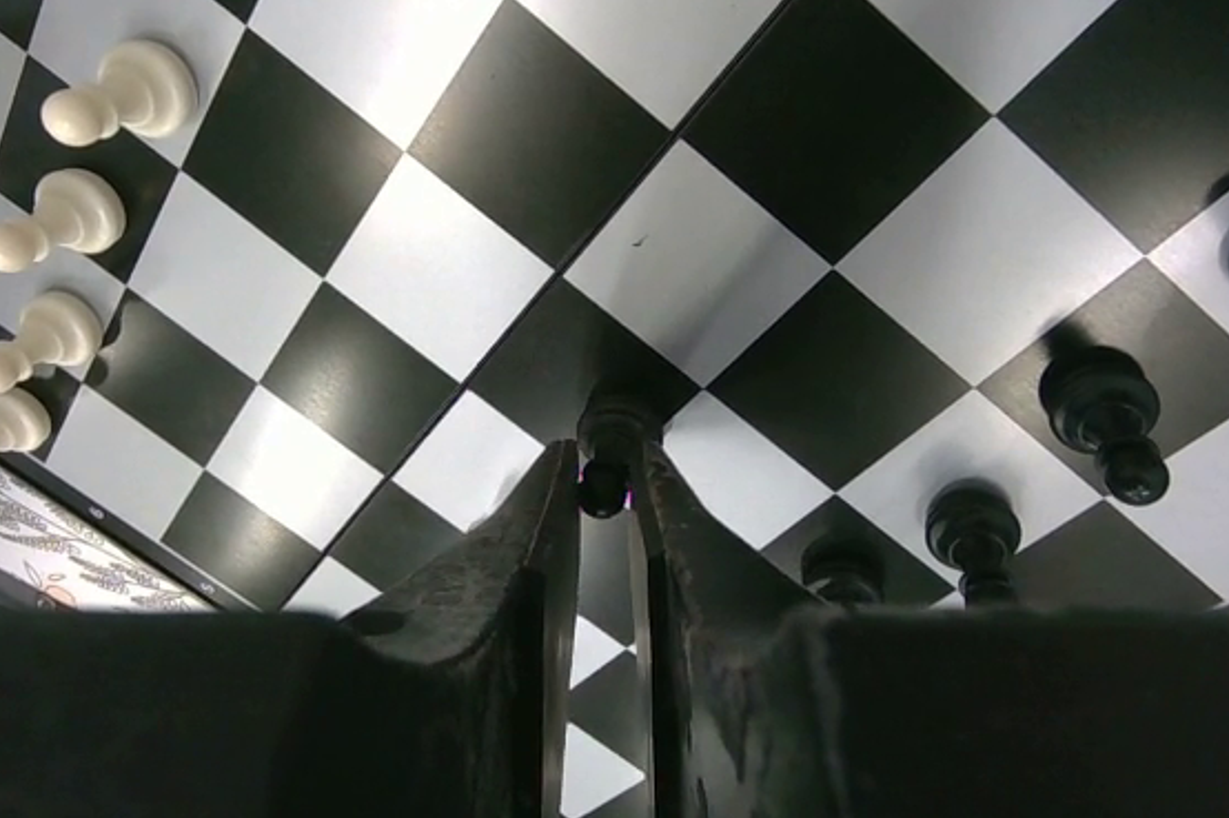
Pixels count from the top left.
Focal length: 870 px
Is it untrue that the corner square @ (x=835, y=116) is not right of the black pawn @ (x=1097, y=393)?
no

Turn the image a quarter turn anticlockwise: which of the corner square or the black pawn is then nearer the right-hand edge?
the black pawn

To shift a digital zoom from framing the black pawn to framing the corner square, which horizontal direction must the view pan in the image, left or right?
left

